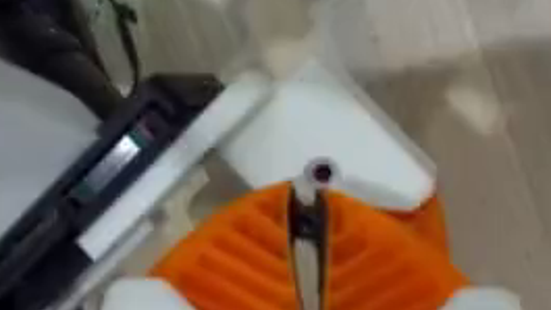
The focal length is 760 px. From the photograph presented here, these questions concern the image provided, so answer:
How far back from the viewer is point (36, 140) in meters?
0.206

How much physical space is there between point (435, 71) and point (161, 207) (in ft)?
0.652

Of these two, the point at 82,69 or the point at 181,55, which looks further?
the point at 181,55

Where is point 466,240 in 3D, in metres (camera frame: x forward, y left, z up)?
(0.382, -0.097, -0.043)

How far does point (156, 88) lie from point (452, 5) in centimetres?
20.3

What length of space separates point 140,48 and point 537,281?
0.243 metres

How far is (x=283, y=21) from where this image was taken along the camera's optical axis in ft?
1.302

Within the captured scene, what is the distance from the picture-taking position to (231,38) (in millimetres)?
406

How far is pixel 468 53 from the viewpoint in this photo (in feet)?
1.216

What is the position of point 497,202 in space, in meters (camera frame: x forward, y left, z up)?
(0.375, -0.111, -0.024)

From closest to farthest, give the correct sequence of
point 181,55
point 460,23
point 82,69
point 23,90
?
point 23,90 < point 82,69 < point 460,23 < point 181,55

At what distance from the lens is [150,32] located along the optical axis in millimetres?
420

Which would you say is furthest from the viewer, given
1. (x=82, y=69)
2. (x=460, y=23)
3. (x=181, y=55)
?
(x=181, y=55)

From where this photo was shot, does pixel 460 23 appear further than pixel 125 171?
Yes

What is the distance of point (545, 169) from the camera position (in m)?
0.366

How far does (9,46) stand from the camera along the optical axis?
0.778 feet

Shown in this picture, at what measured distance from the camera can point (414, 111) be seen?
0.382 m

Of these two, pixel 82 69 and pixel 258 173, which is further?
pixel 82 69

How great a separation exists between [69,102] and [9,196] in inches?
1.22

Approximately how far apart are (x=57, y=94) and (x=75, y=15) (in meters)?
0.220

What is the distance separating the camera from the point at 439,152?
14.99 inches

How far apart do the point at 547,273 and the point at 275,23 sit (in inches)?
7.37

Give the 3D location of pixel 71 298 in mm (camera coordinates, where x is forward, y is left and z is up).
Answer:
(249, 66, -47)
